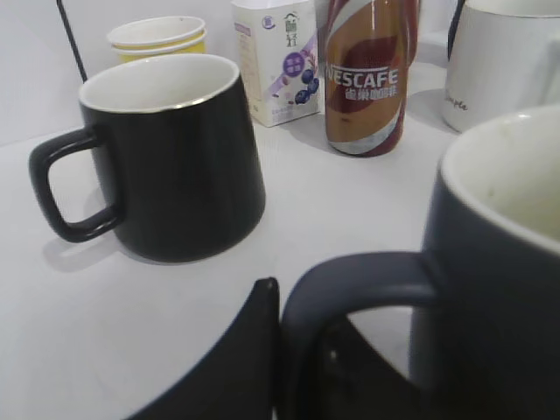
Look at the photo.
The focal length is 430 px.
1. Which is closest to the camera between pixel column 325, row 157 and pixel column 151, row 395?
Pixel column 151, row 395
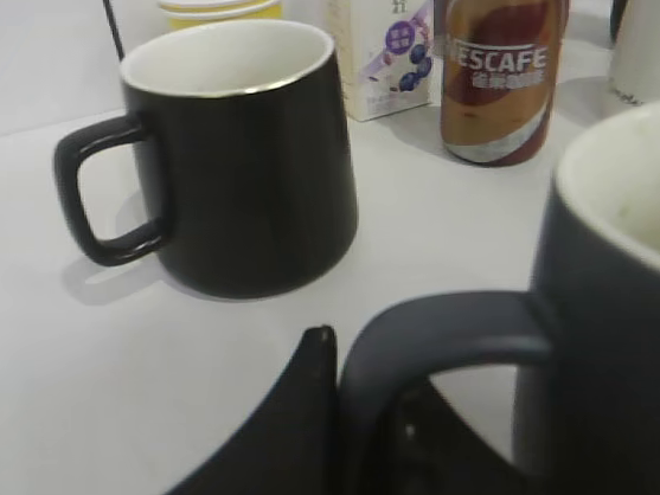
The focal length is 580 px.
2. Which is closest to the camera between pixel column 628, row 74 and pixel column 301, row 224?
Pixel column 301, row 224
